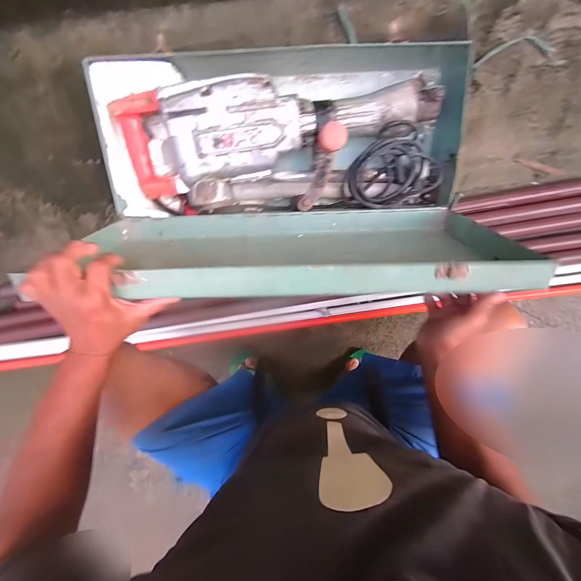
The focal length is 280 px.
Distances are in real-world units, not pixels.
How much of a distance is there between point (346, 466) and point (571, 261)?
1188 millimetres

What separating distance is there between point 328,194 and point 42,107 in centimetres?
66.1

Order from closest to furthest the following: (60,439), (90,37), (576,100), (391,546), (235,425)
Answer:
1. (391,546)
2. (60,439)
3. (235,425)
4. (90,37)
5. (576,100)

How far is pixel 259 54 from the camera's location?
626 mm

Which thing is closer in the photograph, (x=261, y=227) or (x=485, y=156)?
(x=261, y=227)

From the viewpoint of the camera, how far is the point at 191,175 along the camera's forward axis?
55.3cm

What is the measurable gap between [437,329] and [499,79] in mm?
584

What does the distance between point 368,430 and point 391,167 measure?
21.70 inches

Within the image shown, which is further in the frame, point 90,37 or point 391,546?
point 90,37

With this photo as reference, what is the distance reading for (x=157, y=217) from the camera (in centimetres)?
60.2

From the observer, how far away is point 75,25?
56.6 cm

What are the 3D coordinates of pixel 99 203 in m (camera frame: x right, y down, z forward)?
(-0.475, -0.214, 0.688)

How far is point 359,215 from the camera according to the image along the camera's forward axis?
0.60 metres

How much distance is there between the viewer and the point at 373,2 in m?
0.56

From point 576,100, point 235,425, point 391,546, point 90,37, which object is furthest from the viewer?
point 576,100

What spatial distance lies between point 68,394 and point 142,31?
717 millimetres

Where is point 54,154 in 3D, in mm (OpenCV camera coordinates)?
(-550, -315, 646)

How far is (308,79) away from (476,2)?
34.5 centimetres

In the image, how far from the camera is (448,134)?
0.59 m

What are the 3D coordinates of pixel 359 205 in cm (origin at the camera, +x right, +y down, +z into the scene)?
(15.5, -18.9, 63.4)

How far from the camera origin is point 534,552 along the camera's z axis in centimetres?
17.6

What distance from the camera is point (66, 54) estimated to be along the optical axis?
0.59 m

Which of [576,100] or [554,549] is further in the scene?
[576,100]
